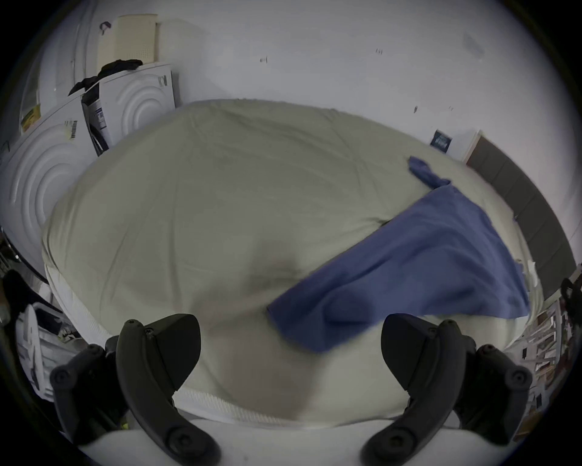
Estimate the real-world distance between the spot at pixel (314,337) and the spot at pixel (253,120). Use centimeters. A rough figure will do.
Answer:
51 centimeters
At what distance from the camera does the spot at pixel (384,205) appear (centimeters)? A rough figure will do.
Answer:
I'd say 23 centimeters.
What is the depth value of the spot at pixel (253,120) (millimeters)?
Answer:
Depth: 413 millimeters.
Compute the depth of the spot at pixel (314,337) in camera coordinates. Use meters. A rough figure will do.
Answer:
Depth: 0.12 meters.
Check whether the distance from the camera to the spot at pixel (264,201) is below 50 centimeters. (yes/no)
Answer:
Yes.
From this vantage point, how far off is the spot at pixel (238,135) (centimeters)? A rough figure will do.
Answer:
Around 34 centimeters.
